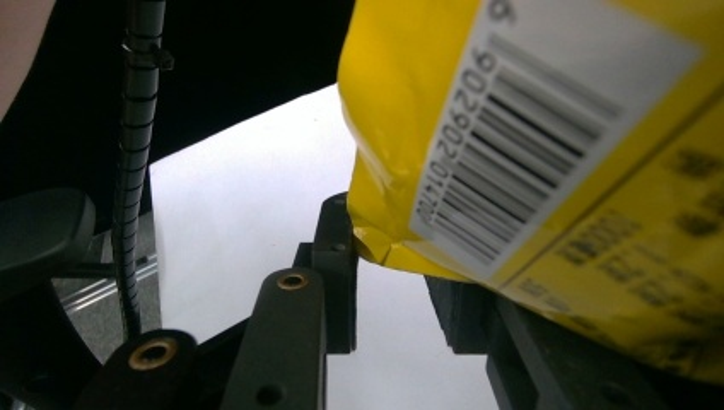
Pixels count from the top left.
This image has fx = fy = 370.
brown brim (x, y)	No brown brim in view.
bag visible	Yes.
